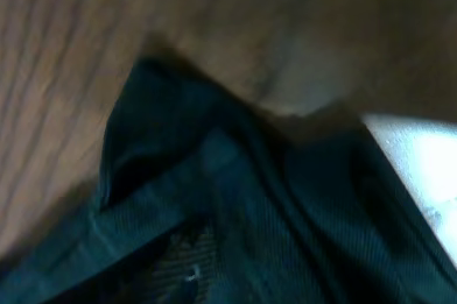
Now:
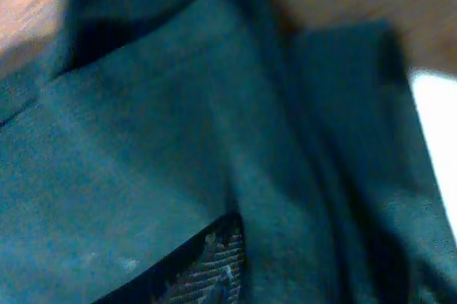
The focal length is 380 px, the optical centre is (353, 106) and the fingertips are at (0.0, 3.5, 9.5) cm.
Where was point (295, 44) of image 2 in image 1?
[285, 160]
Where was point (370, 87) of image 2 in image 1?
[347, 184]
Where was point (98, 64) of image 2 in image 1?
[131, 198]
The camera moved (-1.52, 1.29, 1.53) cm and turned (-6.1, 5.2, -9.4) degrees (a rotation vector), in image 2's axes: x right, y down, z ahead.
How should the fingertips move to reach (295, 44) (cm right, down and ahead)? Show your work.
Match in image 1: (285, 160)
Lens distortion: small
Corrected for the turn = (285, 160) rotated by (6.1, -5.2, 9.4) degrees = (245, 105)
Disparity in y = 105 - 44 = 61 px
Pixels from centre = 105 - 106 = -1 px
Depth = (focal length × move down - pixels from centre × move ahead) / disparity = (380 × 1.29 - (-1) × 1.53) / 61 = (490.2 - (-1.53)) / 61 = 491.73 / 61 = 8.1 cm
Right of the camera = (x - centre x) × depth / focal length = (295 - 353) × 8.1 / 380 = -1.2 cm
Down from the camera = (y - centre y) × depth / focal length = (44 - 106) × 8.1 / 380 = -1.3 cm
Offset = (right, down, depth) - fingertips = (-1.2, -1.3, 8.1) - (0.0, 3.5, 9.5) = (-1.2, -4.8, -1.4) cm
Between the fingers? no
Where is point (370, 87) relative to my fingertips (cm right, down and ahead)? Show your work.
Match in image 1: (347, 184)
Lens distortion: small
Corrected for the turn = (347, 184) rotated by (6.1, -5.2, 9.4) degrees = (304, 138)
Disparity in x = 304 - 370 = -66 px
Pixels from centre = 304 - 353 = -49 px
Depth = (focal length × move right - pixels from centre × move ahead) / disparity = (380 × (-1.52) - (-49) × 1.53) / (-66) = (-577.6 - (-74.97)) / (-66) = -502.63 / (-66) = 7.6 cm
Right of the camera = (x - centre x) × depth / focal length = (370 - 353) × 7.6 / 380 = 0.3 cm
Down from the camera = (y - centre y) × depth / focal length = (87 - 106) × 7.6 / 380 = -0.4 cm
Offset = (right, down, depth) - fingertips = (0.3, -0.4, 7.6) - (0.0, 3.5, 9.5) = (0.3, -3.9, -1.9) cm
Between the fingers? no
